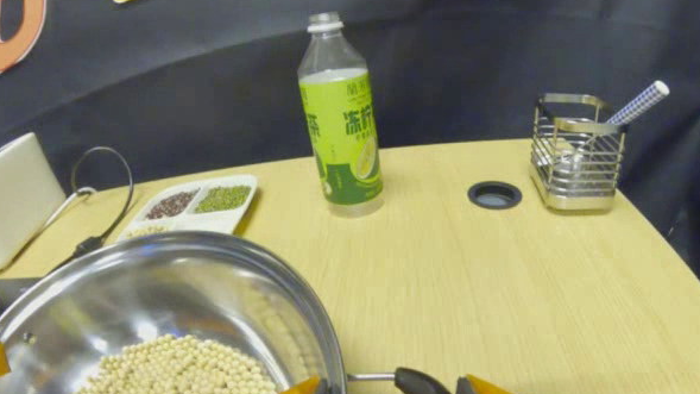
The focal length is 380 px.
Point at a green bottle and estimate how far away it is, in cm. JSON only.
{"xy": [334, 73], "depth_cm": 29.0}
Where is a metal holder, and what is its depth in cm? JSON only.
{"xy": [578, 144], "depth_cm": 30.3}
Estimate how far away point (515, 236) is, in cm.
31.8
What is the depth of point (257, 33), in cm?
49.6
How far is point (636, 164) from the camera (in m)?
0.629
